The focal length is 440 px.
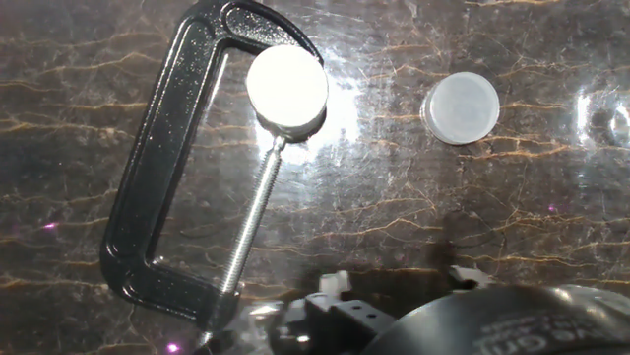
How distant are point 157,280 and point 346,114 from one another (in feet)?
0.771

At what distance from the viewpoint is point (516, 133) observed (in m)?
0.431

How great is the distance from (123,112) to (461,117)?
0.317 metres

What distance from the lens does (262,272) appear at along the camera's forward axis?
42.5cm

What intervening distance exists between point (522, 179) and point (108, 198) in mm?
394

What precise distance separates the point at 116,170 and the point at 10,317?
0.168 metres

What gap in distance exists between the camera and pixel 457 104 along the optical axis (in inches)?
16.30

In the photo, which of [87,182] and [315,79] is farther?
[87,182]

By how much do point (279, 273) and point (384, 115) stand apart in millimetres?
182

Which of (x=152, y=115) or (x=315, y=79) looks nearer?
(x=315, y=79)

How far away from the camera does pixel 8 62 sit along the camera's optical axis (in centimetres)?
42.1

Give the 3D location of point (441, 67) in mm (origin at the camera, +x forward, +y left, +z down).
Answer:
(429, -115, -108)

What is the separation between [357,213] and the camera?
428 millimetres

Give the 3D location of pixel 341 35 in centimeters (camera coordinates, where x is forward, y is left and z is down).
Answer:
(42.7, -1.9, -13.9)

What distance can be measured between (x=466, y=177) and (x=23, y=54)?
436 mm

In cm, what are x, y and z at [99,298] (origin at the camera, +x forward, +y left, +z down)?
(41.8, 20.7, 11.0)

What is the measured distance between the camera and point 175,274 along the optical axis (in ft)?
1.371

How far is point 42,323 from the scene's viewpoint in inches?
16.37

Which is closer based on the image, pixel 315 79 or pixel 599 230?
pixel 315 79

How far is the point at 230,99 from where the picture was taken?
0.425 metres

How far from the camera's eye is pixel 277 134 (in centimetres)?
40.3
